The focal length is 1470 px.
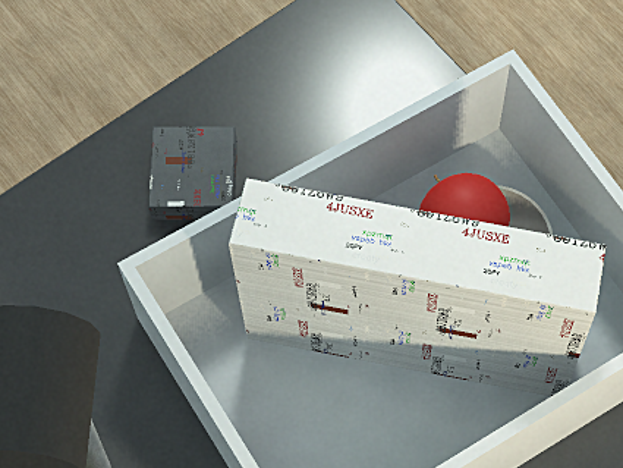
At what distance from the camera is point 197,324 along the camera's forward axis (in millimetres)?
1343

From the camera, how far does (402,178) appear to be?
139.1 cm

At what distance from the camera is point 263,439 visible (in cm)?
129.4

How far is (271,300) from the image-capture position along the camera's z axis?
123.9 centimetres

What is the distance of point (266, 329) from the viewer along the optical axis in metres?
1.30

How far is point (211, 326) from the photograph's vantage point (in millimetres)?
1341

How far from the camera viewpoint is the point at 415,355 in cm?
128.3

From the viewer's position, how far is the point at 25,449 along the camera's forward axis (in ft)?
1.89

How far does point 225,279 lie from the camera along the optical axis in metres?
1.36
